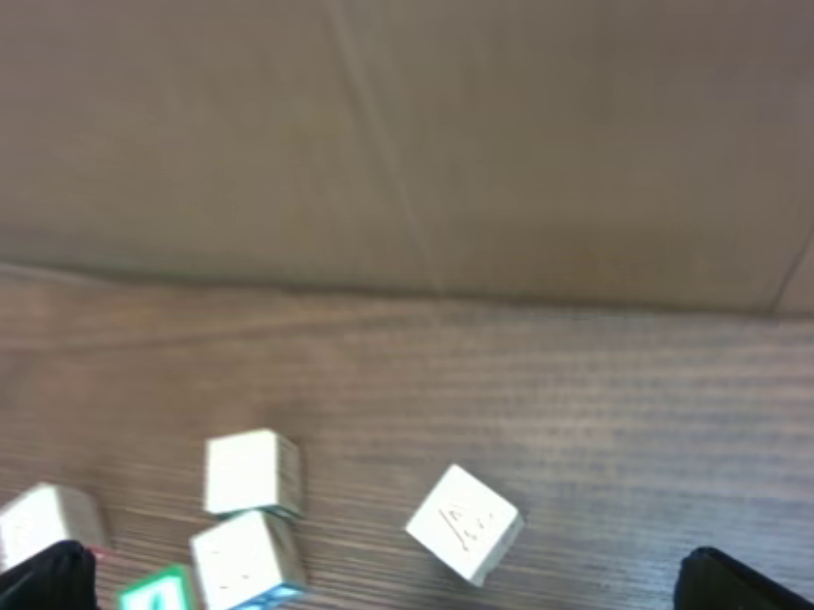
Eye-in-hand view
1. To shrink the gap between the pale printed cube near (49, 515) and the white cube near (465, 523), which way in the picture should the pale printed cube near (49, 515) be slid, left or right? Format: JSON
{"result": "right"}
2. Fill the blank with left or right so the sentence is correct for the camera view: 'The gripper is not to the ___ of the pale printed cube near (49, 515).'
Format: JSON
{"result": "left"}
